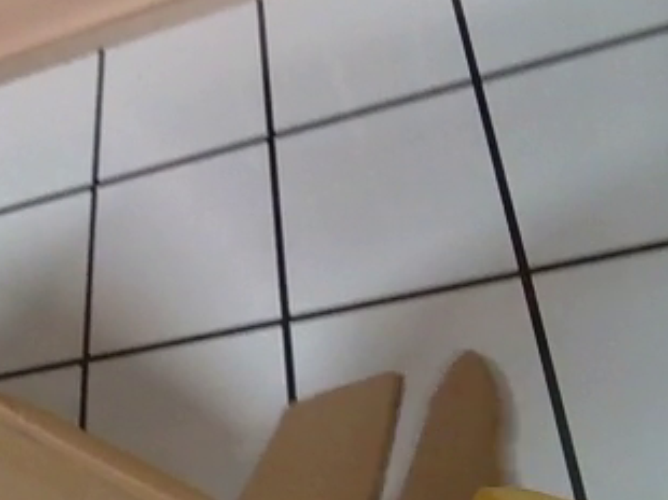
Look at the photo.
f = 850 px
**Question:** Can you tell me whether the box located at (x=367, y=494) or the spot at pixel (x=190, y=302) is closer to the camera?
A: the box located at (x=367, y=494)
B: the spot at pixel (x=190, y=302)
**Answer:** A

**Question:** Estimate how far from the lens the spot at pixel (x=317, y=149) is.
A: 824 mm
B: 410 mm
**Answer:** B

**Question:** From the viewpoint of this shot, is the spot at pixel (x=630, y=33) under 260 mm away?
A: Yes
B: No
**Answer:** B

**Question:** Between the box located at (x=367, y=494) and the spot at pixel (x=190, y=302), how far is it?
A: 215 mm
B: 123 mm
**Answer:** B

